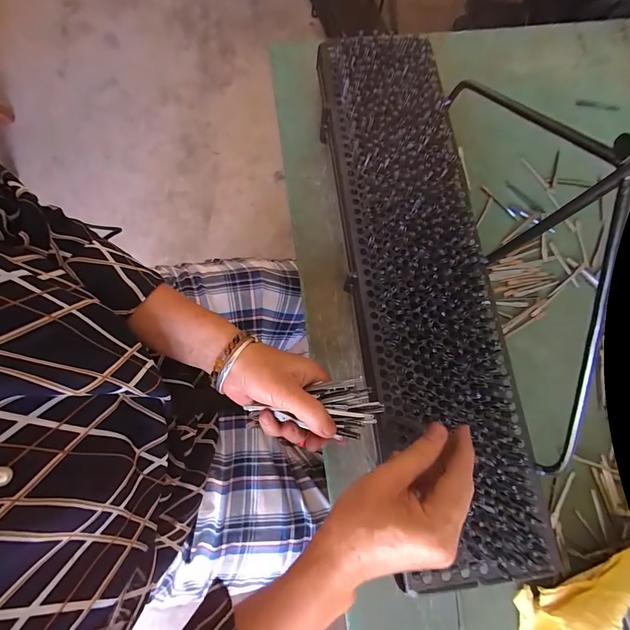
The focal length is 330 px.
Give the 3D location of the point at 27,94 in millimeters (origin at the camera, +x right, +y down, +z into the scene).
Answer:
(-1129, -865, 1300)

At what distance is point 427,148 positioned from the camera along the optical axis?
1.209 ft

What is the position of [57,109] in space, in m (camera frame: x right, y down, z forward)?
(-0.985, -0.785, 1.268)

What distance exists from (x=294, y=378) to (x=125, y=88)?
144.4 cm

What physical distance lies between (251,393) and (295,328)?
0.220 m

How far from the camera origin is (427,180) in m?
0.359

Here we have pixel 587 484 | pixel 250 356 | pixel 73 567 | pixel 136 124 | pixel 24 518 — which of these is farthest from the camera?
pixel 136 124

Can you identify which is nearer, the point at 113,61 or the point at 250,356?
the point at 250,356

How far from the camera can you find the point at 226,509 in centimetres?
37.7

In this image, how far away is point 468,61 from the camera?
52.2cm

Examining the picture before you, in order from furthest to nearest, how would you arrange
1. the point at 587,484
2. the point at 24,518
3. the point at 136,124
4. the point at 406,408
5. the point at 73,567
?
the point at 136,124
the point at 587,484
the point at 406,408
the point at 73,567
the point at 24,518

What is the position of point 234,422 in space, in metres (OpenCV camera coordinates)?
(-0.097, 0.129, 0.398)

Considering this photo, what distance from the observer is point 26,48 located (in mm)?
1373

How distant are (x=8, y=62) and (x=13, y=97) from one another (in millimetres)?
188

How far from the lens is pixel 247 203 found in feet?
3.650

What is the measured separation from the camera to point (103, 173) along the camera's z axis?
3.927 ft

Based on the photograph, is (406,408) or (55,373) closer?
(55,373)

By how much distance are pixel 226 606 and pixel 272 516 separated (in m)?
0.152

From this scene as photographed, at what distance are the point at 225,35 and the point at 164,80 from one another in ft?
0.883

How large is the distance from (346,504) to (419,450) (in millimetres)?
65

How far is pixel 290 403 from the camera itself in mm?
277

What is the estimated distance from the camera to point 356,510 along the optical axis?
0.747ft

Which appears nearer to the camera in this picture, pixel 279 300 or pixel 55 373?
pixel 55 373
